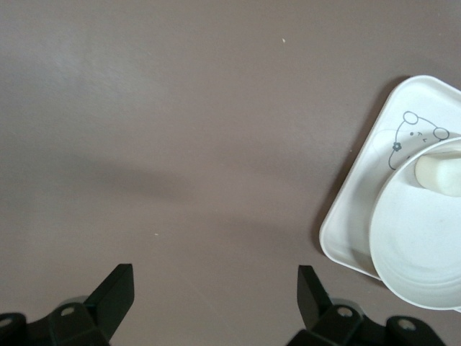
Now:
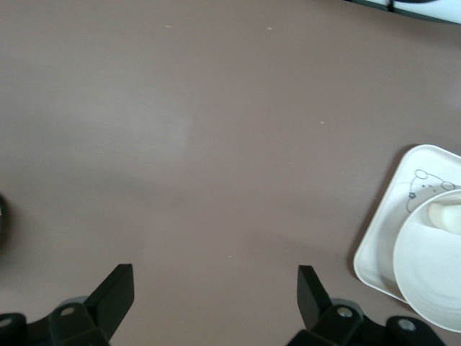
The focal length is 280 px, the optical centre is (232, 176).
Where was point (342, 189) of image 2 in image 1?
[308, 138]
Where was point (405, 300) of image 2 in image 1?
[378, 277]
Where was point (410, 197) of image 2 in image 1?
[395, 148]
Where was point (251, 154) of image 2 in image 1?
[179, 88]
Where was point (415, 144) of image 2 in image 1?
[408, 75]
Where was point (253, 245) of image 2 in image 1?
[188, 218]
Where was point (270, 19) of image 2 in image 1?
out of view
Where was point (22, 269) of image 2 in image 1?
out of view
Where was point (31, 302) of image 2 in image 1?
out of view
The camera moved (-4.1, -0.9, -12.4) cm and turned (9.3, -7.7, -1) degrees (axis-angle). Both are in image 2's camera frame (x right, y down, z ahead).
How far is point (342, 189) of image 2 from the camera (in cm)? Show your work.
Match in image 1: (308, 138)
Lens distortion: small
With the camera's turn undone = (308, 138) rotated by (-9.3, 7.7, 1) degrees = (350, 185)
Disparity in x = 350 - 342 = 8 px, too small to triangulate
Depth: about 41.3 cm
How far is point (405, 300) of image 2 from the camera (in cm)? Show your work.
Match in image 1: (378, 277)
Lens distortion: small
With the camera's turn undone = (378, 277) rotated by (-9.3, 7.7, 1) degrees = (442, 348)
Disparity in y = 348 - 300 = 48 px
Pixels from centre = 348 - 176 = 172 px
Depth = (focal length * move down - pixels from centre * move ahead) / disparity = (280 * (-0.9) - 172 * (-12.4)) / 48 = (-252 - (-2132.8)) / 48 = 1880.8 / 48 = 39.2 cm
